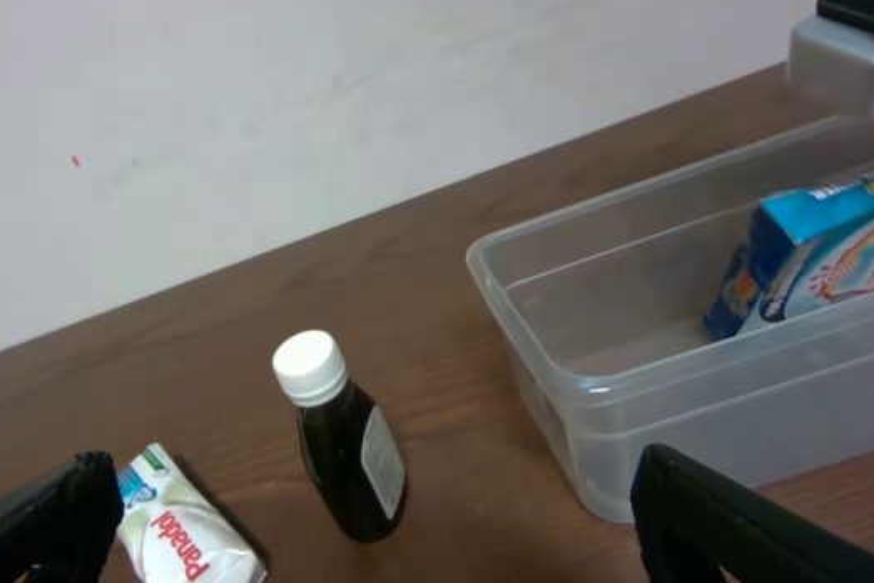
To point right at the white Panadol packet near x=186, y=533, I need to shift 9 cm left and 17 cm down.
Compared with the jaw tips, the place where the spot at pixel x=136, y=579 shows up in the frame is lower.
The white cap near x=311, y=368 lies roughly 14 cm from the fingertips.
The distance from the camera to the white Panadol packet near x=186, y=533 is 28 cm.
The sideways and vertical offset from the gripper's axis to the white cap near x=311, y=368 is 2 cm left and 6 cm down.
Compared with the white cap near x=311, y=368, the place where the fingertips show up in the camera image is lower.
